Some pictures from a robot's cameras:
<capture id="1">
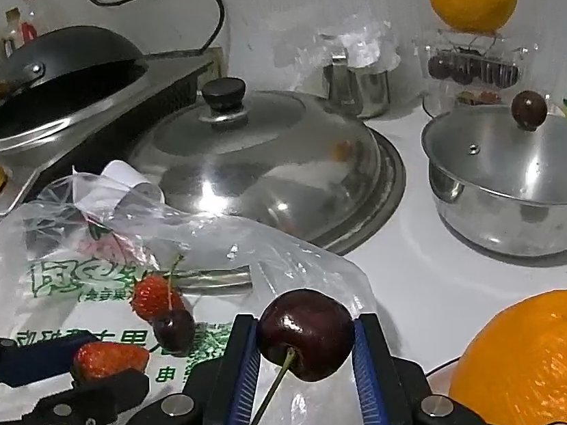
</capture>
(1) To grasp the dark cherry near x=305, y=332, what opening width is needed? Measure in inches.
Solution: 1.0 in.
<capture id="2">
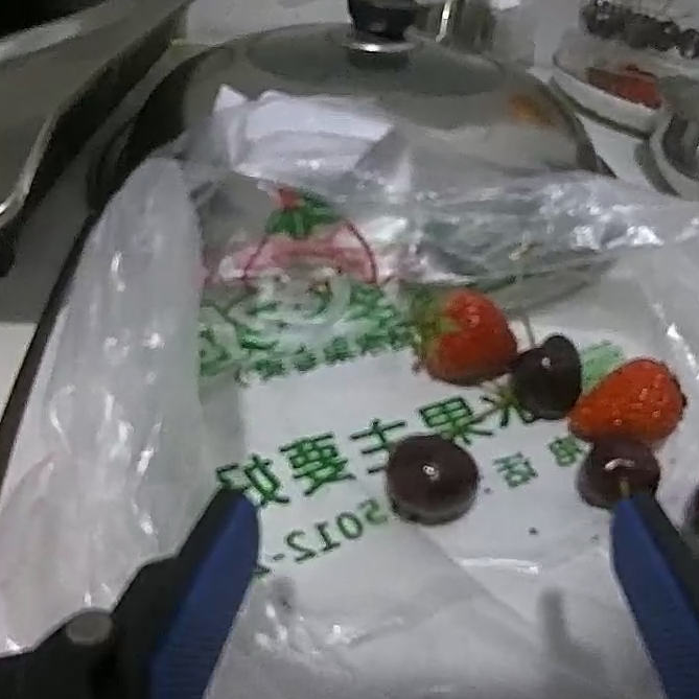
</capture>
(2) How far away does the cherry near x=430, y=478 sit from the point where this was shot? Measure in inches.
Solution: 7.2 in.
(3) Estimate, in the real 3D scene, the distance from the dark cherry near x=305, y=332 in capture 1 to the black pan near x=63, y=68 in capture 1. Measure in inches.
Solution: 22.3 in.
